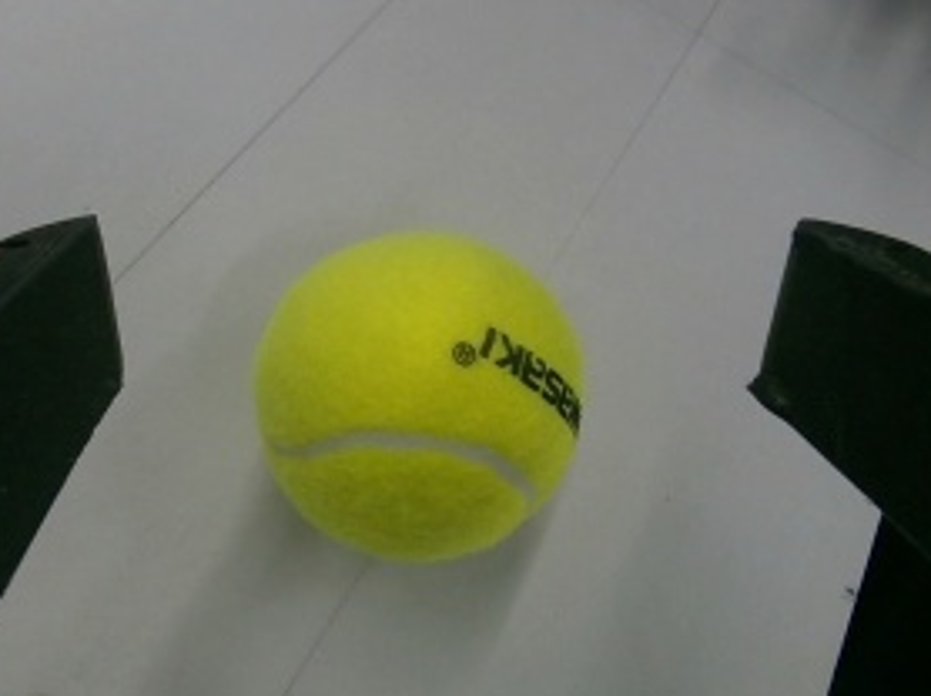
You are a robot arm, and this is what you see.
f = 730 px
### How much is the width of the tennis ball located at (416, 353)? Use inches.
Approx. 2.4 in.

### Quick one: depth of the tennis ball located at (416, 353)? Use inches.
Approx. 4.8 in.

